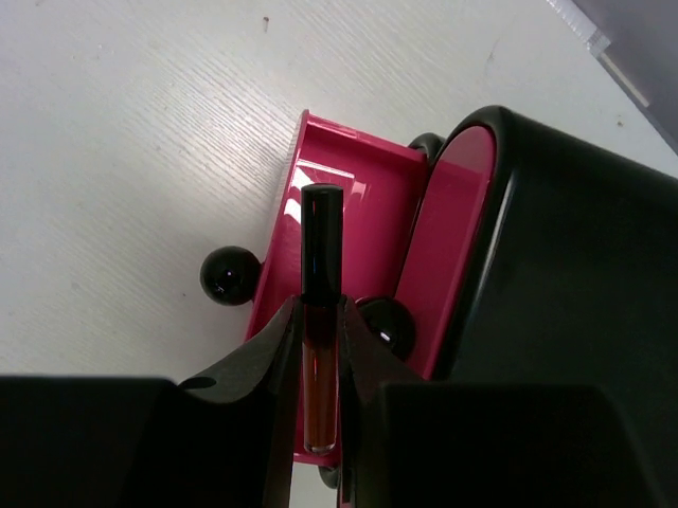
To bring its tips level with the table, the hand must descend sixteen centimetres.
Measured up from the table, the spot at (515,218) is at eighteen centimetres.
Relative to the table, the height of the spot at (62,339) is zero centimetres.
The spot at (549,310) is eighteen centimetres above the table.
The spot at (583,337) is eighteen centimetres above the table.
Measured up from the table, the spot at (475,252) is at eighteen centimetres.
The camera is thirty-one centimetres above the table.
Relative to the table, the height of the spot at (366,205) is eight centimetres.
